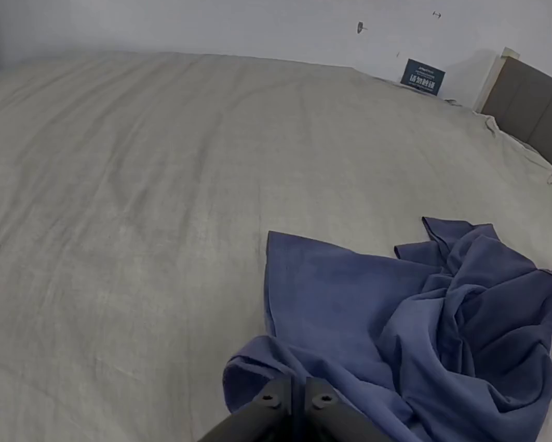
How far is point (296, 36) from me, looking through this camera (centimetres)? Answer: It's about 92.6 cm away.
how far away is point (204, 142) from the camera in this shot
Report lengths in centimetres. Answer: 40.0 cm from the camera.
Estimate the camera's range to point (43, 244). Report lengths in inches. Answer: Estimated at 9.3 in.
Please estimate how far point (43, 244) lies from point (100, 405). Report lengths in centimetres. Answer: Somewhere around 17.4 cm.
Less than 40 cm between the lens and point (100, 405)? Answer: yes
